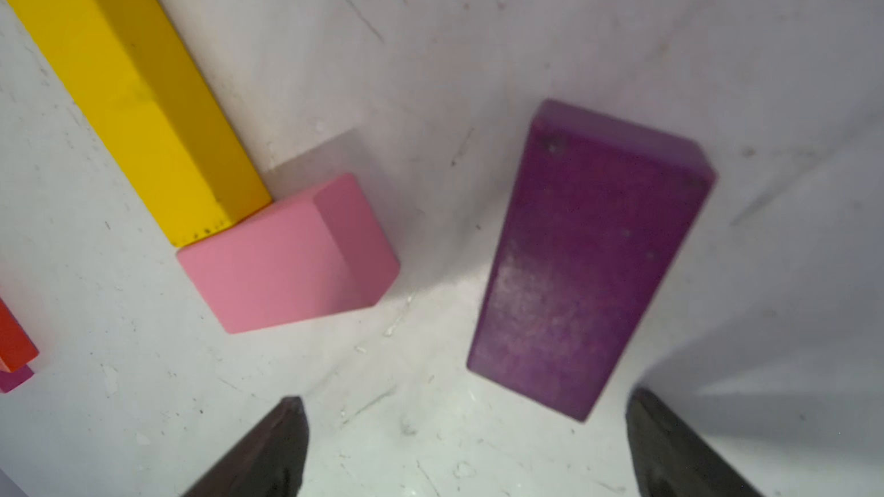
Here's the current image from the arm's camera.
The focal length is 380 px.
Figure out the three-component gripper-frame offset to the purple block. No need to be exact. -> 2 cm to the right, then 5 cm up, then 0 cm back
